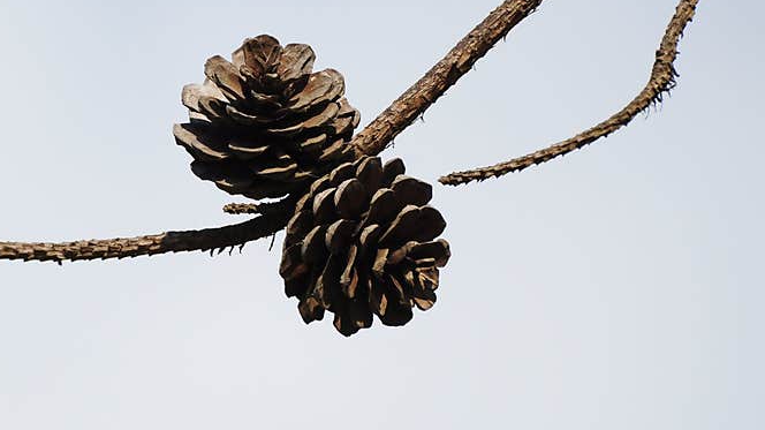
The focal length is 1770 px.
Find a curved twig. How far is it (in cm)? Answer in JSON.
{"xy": [113, 244], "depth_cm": 51.5}
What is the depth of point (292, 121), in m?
0.558
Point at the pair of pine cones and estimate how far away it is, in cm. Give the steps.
Location: (326, 178)
Edge pixels: (218, 58), (411, 316)
Apparent size = √((411 - 218)² + (316 - 58)²) = 322 px
True size ≈ 10.1 cm
Distance = focal length × true size / apparent size = 1770 × 10.1 / 322 = 55.5 cm
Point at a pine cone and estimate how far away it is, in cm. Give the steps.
Location: (266, 120)
Edge pixels: (176, 141), (345, 99)
Apparent size = √((345 - 176)² + (141 - 99)²) = 174 px
True size ≈ 5.5 cm
Distance = focal length × true size / apparent size = 1770 × 5.5 / 174 = 55.9 cm
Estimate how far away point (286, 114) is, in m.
0.560
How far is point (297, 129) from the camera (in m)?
0.554
